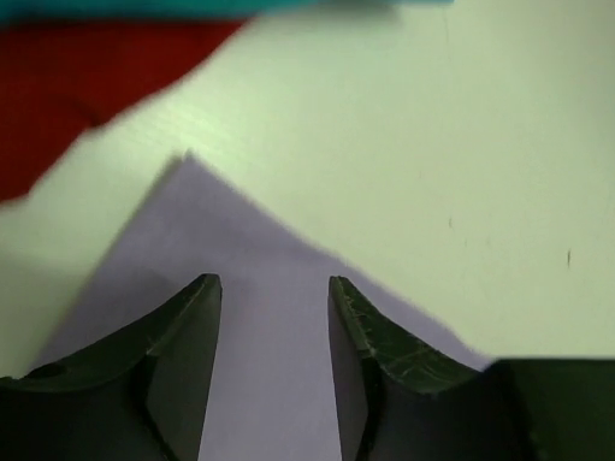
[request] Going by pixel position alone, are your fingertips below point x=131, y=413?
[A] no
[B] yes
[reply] A
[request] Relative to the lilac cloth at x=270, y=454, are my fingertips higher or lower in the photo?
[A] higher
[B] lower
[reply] A
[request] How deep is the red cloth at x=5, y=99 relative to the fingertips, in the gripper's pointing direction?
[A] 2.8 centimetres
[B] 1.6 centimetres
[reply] A
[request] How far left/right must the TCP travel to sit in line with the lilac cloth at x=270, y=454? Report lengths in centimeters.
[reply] left by 0.3 centimetres
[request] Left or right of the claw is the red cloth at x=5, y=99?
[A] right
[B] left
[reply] B
